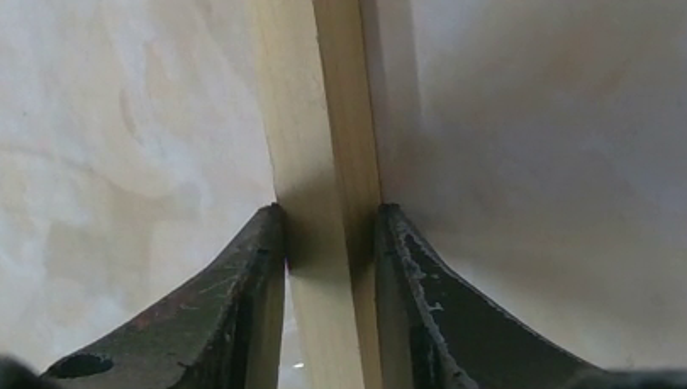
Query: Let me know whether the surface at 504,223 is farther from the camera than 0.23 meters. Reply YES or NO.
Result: NO
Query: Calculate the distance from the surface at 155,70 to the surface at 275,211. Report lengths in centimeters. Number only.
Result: 5.4
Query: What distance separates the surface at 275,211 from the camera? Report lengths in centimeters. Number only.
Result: 14.0
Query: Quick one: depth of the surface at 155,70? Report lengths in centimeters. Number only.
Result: 17.0
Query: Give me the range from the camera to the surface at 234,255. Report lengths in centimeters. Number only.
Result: 11.4
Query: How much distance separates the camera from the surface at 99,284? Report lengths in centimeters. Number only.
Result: 21.7
